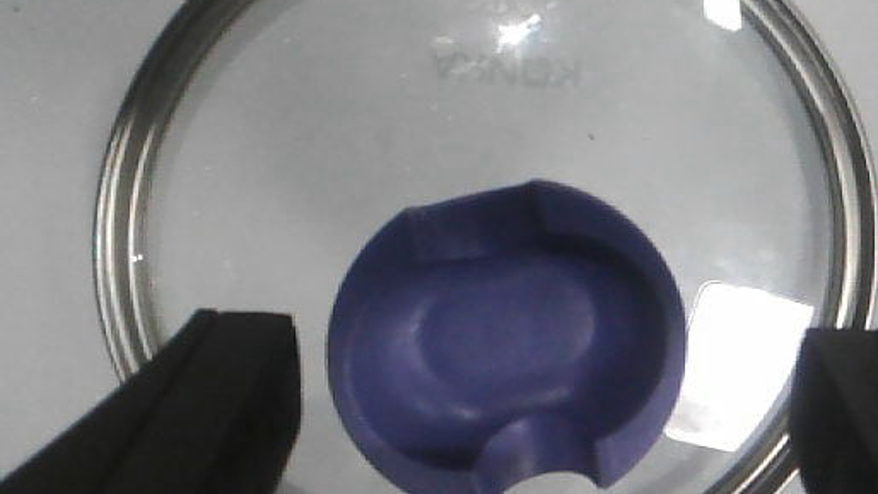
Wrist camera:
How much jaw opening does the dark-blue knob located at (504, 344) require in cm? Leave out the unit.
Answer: 6.2
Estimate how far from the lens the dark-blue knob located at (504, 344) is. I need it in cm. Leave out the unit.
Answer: 15.1
